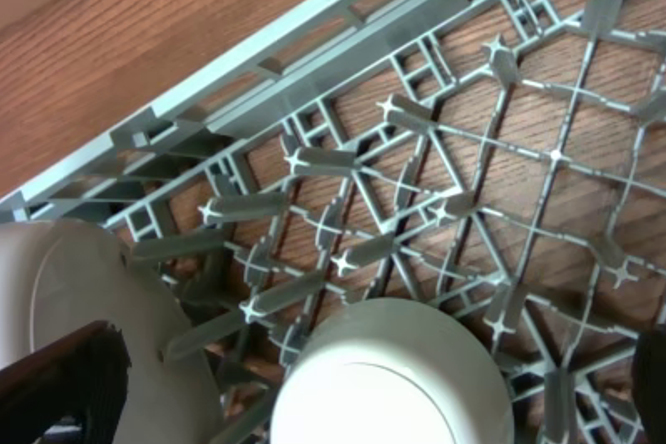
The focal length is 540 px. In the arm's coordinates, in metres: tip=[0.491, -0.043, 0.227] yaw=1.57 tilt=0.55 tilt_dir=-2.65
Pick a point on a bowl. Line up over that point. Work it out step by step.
Bowl: at (384, 381)
Going straight down, the gripper lands at: (489, 236)
Error right in the image ≈ -0.036 m
Error up in the image ≈ -0.055 m
Image right, in the arm's axes = (cos(yaw), sin(yaw)) = (cos(1.57), sin(1.57)) = (0.001, 1.000)
Image up, in the arm's axes = (-sin(yaw), cos(yaw)) = (-1.000, 0.001)
Move = error right × image right + error up × image up = -0.036 × (0.001, 1.000) + (-0.055) × (-1.000, 0.001) = (0.055, -0.036) m
Target = tip + move = (0.491, -0.043) + (0.055, -0.036) = (0.546, -0.079) m
Length of the move = √(0.055² + (-0.036)²) = 0.066 m
Lined up to begin with (within 0.02 m)? 0.066 ≥ 0.02, so no
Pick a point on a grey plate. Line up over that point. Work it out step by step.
Grey plate: at (49, 322)
Going straight down, the gripper lands at: (489, 236)
Error right in the image ≈ -0.152 m
Error up in the image ≈ -0.025 m
Image right, in the arm's axes = (cos(yaw), sin(yaw)) = (cos(1.57), sin(1.57)) = (0.001, 1.000)
Image up, in the arm's axes = (-sin(yaw), cos(yaw)) = (-1.000, 0.001)
Move = error right × image right + error up × image up = -0.152 × (0.001, 1.000) + (-0.025) × (-1.000, 0.001) = (0.025, -0.152) m
Target = tip + move = (0.491, -0.043) + (0.025, -0.152) = (0.516, -0.195) m
Length of the move = √(0.025² + (-0.152)²) = 0.154 m
Lined up to begin with (within 0.02 m)? 0.154 ≥ 0.02, so no
